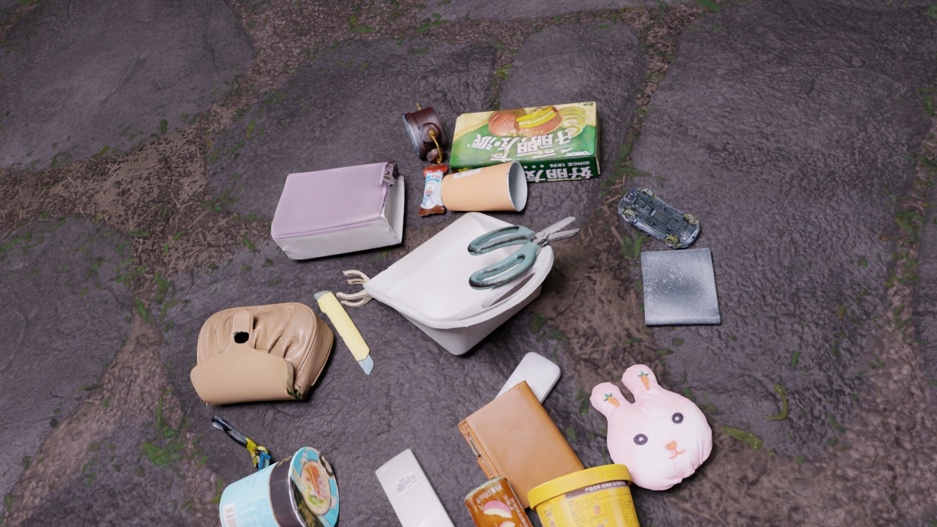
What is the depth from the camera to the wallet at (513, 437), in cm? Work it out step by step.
Edges: (466, 417), (528, 506)
True span across the line of sight ≈ 13.5 cm
Span in the image = √((528 − 466)² + (506 − 417)²) = 108 px
Focal length ≈ 670 px
Depth = focal length × true span ÷ span in the image = 670 × 13.5 ÷ 108 = 83.8 cm
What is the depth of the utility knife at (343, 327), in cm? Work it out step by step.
Edges: (318, 292), (372, 369)
True span across the line of sight ≈ 14.4 cm
Span in the image = √((372 − 318)² + (369 − 292)²) = 94 px
Depth = focal length × true span ÷ span in the image = 670 × 14.4 ÷ 94 = 102.6 cm
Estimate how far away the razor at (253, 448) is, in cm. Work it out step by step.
Edges: (217, 416), (268, 466)
True span across the line of sight ≈ 10.2 cm
Span in the image = √((268 − 217)² + (466 − 416)²) = 71 px
Depth = focal length × true span ÷ span in the image = 670 × 10.2 ÷ 71 = 96.3 cm
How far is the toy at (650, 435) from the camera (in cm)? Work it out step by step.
Edges: (625, 369), (685, 478)
True span across the line of sight ≈ 15.1 cm
Span in the image = √((685 − 625)² + (478 − 369)²) = 124 px
Depth = focal length × true span ÷ span in the image = 670 × 15.1 ÷ 124 = 81.6 cm
